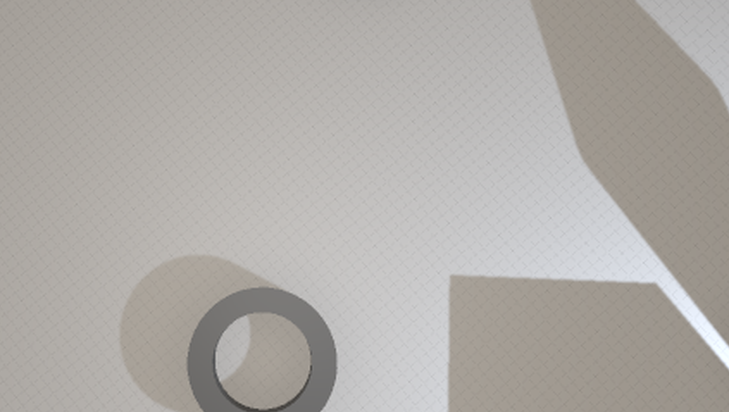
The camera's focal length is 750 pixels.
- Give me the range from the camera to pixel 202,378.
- Approx. 555 mm.
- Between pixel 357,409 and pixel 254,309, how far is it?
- Approx. 115 mm.
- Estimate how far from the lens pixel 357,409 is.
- Approx. 590 mm.
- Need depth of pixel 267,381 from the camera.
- Approx. 584 mm.
